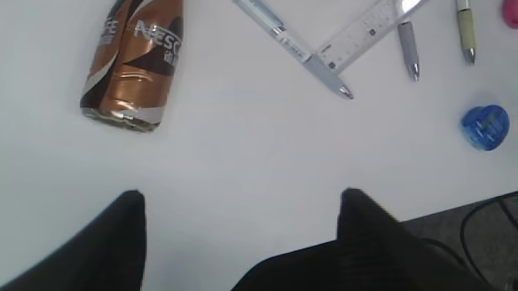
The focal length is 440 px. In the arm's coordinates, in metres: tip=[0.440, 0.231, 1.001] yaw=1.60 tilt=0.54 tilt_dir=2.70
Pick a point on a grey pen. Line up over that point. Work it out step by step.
Grey pen: at (250, 4)
Spot straight below the gripper: (159, 175)
Offset right in the picture ≈ 0.072 m
Offset up in the picture ≈ 0.146 m
Picture right, in the arm's axes = (cos(yaw), sin(yaw)) = (cos(1.60), sin(1.60)) = (-0.029, 1.000)
Picture up, in the arm's axes = (-sin(yaw), cos(yaw)) = (-1.000, -0.029)
Move = offset right * picture right + offset up * picture up = 0.072 * (-0.029, 1.000) + 0.146 * (-1.000, -0.029) = (-0.148, 0.068) m
Goal = tip + move = (0.440, 0.231) + (-0.148, 0.068) = (0.292, 0.299) m
Distance to move = sqrt((-0.148)^2 + 0.068^2) = 0.163 m
Lined up before the move (within 0.02 m)? 0.163 >= 0.02, so no
